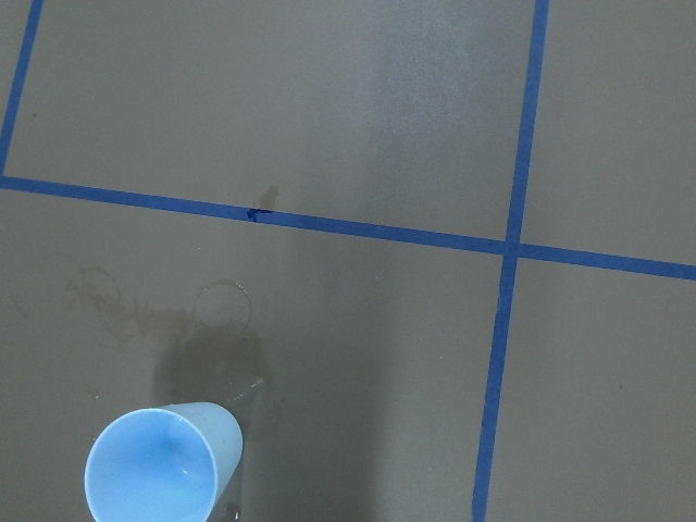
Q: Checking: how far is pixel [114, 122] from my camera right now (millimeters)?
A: About 391 millimeters
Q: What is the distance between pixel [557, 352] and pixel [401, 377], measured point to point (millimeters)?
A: About 109 millimeters
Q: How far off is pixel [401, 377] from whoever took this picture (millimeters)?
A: About 355 millimeters
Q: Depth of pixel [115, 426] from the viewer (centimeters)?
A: About 28.7 centimeters
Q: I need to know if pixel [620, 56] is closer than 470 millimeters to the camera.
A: Yes
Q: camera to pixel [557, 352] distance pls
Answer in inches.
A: About 13.7 inches
